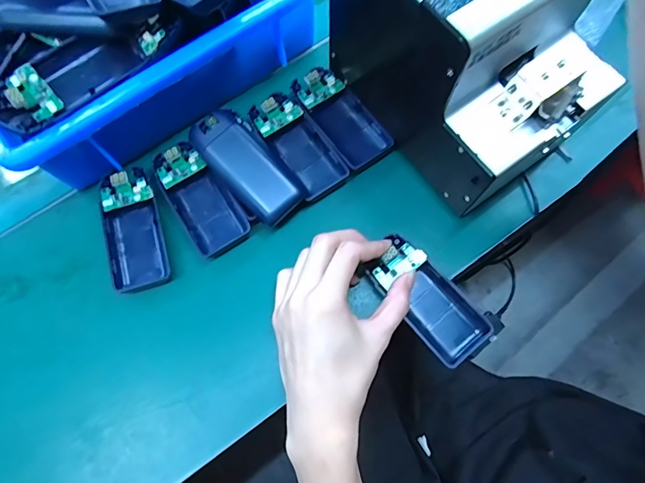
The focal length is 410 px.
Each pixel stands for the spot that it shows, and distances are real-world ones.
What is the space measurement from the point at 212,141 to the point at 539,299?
1.019 metres

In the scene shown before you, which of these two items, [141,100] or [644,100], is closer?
[644,100]

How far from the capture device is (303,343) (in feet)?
0.874

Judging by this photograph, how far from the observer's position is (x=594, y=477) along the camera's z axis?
0.338 metres

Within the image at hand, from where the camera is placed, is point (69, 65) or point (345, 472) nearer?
point (345, 472)

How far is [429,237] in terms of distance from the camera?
0.374 metres

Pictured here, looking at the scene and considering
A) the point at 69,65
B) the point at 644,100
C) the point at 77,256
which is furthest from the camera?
the point at 77,256

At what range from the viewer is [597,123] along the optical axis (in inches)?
13.17

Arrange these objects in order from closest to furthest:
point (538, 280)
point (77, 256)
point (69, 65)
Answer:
point (69, 65)
point (77, 256)
point (538, 280)

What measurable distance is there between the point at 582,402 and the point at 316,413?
34.9cm

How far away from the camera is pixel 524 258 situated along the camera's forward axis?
109.9cm

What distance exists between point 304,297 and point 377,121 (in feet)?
0.574

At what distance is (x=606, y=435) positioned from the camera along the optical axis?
0.404 metres

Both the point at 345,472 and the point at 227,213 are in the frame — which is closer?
the point at 345,472

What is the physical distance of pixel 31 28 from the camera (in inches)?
11.53

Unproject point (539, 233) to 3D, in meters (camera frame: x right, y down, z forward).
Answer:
(0.581, -0.021, 1.097)

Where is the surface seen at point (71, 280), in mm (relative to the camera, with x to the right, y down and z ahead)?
(-205, 32, 335)

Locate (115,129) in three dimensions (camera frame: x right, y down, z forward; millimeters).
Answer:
(-180, -98, 358)

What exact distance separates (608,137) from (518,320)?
83.4 centimetres

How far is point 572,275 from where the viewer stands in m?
1.085

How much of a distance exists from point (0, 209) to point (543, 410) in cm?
53.8

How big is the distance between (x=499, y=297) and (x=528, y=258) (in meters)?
0.137

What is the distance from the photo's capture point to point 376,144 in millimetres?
355
